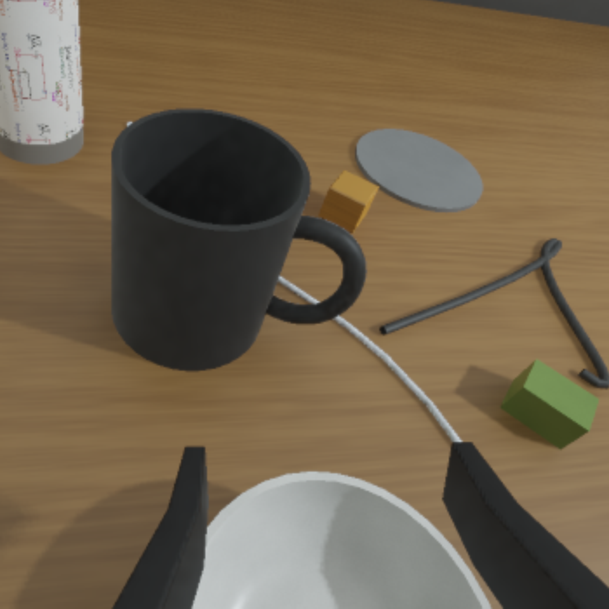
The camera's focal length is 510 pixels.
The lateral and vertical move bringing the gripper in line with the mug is four centimetres to the left and three centimetres up.
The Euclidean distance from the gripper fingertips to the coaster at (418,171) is thirty-two centimetres.
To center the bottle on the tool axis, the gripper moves fourteen centimetres to the left and eleven centimetres up.
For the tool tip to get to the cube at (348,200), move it five centimetres to the right, two centimetres up and twenty-one centimetres forward.
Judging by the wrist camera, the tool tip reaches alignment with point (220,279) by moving up.
